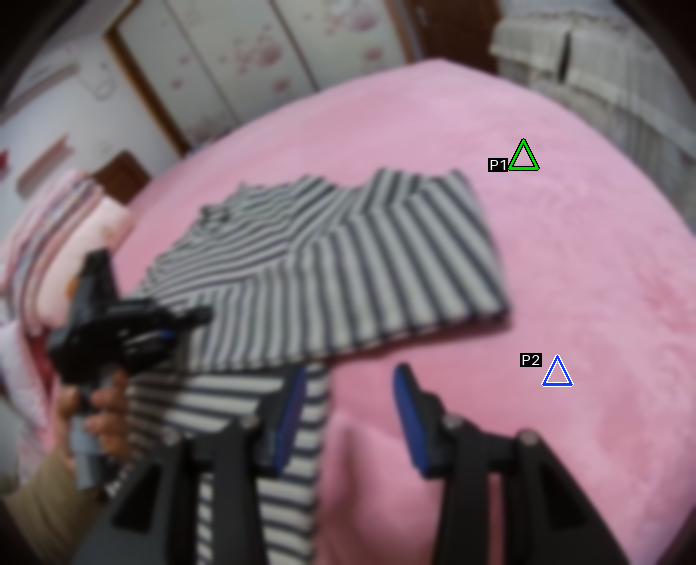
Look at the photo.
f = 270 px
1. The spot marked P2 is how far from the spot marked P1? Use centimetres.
25.4 centimeters.
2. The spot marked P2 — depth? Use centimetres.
12.2 centimeters.
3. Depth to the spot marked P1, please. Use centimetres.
23.0 centimeters.
